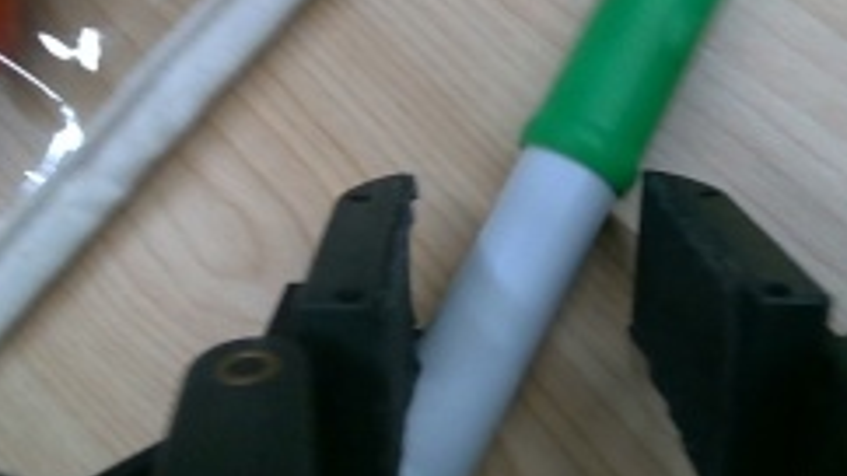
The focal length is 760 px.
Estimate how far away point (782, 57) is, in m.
0.117
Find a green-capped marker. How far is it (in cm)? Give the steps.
Pixel: (638, 40)
Opposite edges: (488, 225), (573, 268)
Size in the image = √((573 - 488)² + (268 - 225)²) = 95 px
Actual size ≈ 1.3 cm
Distance from the camera = focal length × actual size / size in the image = 760 × 1.3 / 95 = 10.4 cm
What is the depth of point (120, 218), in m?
0.118
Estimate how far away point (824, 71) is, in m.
0.116
